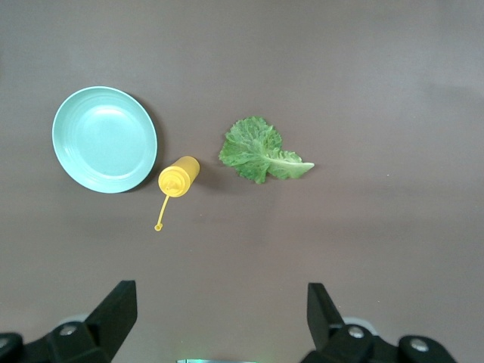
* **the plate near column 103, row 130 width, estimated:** 19.4 cm.
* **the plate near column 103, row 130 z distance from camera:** 56.0 cm.
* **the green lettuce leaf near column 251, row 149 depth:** 54.9 cm.
